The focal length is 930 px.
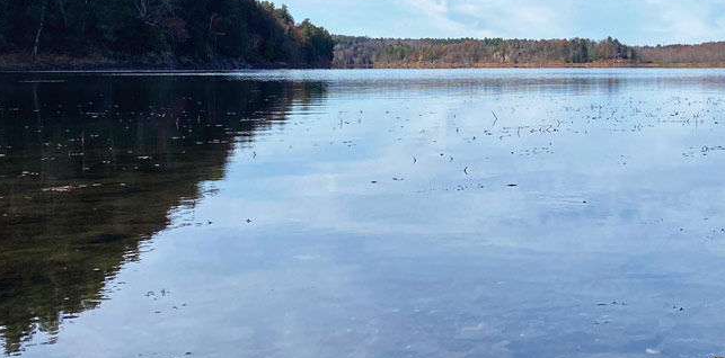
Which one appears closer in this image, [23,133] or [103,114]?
[23,133]

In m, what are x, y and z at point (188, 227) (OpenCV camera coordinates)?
(-1.61, 0.44, 9.22)

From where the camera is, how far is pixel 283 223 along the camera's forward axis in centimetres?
951

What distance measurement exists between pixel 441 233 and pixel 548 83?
56461 millimetres

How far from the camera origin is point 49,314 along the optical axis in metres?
6.24

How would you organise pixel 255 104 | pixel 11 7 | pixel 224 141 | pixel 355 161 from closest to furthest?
pixel 355 161 → pixel 224 141 → pixel 255 104 → pixel 11 7

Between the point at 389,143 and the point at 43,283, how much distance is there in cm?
1155

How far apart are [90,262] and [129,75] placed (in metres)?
56.1

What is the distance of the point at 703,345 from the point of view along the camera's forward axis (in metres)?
5.17

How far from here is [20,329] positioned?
5.94 meters

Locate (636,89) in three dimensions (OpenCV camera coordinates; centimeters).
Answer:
(1560, -508, 5117)

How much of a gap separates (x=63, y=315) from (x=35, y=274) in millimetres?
1254

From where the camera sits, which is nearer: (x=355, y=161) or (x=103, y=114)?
(x=355, y=161)

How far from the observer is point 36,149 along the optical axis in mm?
15866

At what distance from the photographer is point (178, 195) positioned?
1133 centimetres

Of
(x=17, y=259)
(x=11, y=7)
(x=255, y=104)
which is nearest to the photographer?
(x=17, y=259)

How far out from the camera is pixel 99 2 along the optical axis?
80759 mm

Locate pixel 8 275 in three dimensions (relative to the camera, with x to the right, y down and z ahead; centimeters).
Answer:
(-254, 68, 731)

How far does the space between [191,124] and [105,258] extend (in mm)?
14404

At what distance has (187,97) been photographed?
3478 centimetres

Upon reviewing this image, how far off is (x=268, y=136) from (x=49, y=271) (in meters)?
12.0

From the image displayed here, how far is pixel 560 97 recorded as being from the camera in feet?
134

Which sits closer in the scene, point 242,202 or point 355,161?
point 242,202
